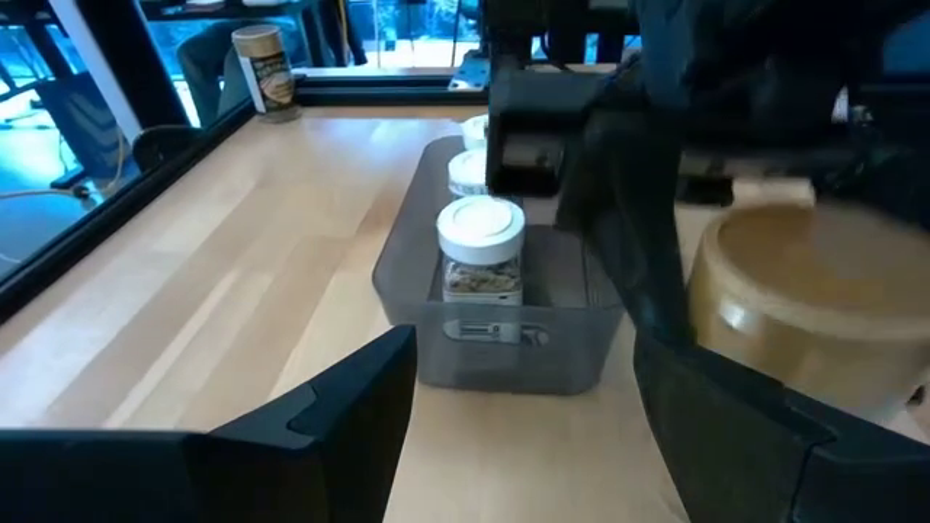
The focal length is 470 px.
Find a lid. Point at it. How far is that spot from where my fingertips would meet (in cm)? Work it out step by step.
Where the fingertips would meet: pixel (513, 349), depth ≈ 11.0 cm
Lid: pixel (480, 223), depth ≈ 23.7 cm
Forward = object depth − fingertip depth = 23.7 − 11.0 = 12.7 cm
Right of the fingertips ≈ -0.5 cm
Down from the fingertips ≈ -4.1 cm
Total distance = √(forward² + right² + down²) = √(12.7² + (-0.5)² + (-4.1)²) = 13.4 cm
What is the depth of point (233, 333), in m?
0.342
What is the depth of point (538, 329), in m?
0.243
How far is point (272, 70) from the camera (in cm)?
60.5
